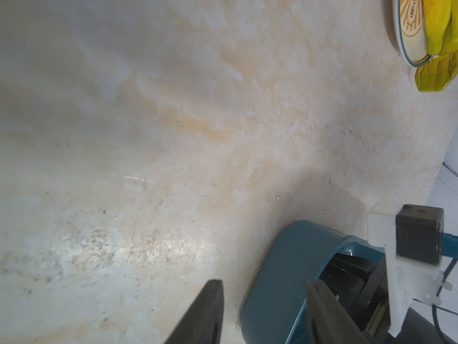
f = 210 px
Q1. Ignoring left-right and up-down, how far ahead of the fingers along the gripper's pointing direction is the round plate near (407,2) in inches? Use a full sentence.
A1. The approach-axis offset between the TCP and the round plate is 10 inches.

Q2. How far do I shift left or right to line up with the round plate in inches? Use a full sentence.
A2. To line the gripper up with the round plate, it needs to move 7 inches to the right.

